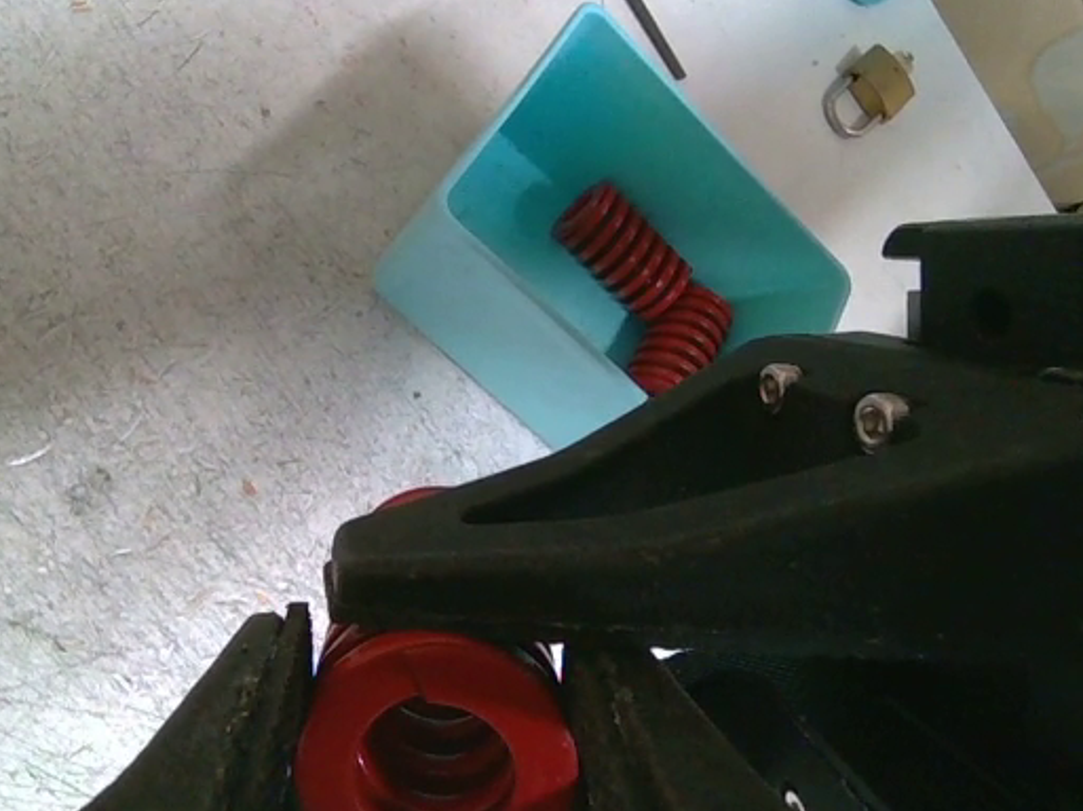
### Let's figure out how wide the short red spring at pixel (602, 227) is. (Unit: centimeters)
2.7

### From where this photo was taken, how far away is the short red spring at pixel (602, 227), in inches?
12.3

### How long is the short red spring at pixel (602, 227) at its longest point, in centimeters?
5.5

